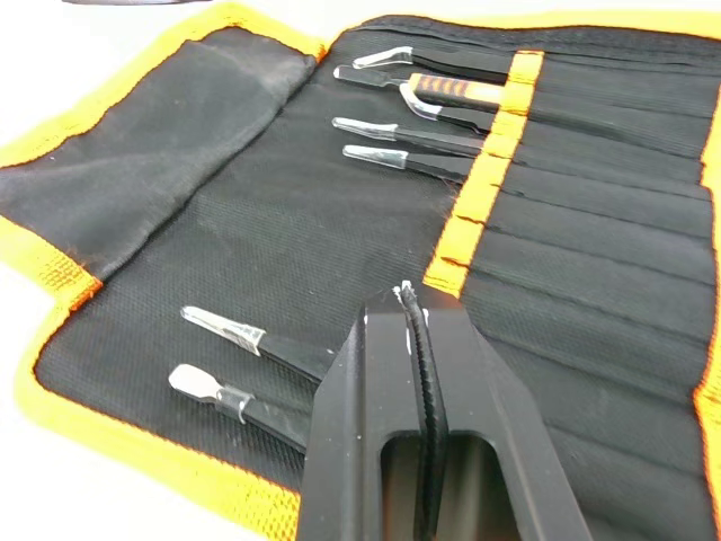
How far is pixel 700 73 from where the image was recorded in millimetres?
158

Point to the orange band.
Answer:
(487, 168)

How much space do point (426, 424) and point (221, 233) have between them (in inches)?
3.91

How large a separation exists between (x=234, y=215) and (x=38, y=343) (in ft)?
0.213

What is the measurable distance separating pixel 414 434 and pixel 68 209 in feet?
0.432

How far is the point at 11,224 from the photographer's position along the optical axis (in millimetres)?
132

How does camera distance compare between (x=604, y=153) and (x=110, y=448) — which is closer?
(x=110, y=448)

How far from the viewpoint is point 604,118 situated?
152 millimetres

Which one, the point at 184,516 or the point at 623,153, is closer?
the point at 184,516

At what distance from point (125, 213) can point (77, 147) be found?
0.140 ft

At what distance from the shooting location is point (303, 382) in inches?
4.21

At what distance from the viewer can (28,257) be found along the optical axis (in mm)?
126

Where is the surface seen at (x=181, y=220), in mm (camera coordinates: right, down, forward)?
(-58, -15, 143)

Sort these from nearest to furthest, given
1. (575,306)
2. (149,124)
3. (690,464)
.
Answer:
(690,464), (575,306), (149,124)

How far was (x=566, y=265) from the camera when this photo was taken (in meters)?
0.118

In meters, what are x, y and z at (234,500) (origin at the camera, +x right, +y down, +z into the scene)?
(-0.027, 0.050, 0.092)

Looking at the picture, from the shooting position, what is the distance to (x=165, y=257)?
0.437ft

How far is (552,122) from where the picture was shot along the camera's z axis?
154 millimetres
